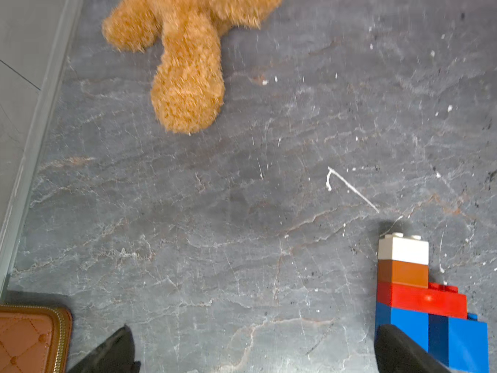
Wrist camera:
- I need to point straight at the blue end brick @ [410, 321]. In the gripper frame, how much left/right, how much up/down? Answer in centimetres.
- In the tool frame, pointing the fingers straight at the blue end brick @ [410, 321] calls for a shift of 13.2 cm right and 9.0 cm down.
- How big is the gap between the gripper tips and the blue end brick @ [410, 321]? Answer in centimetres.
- The blue end brick @ [410, 321] is 18.1 cm away.
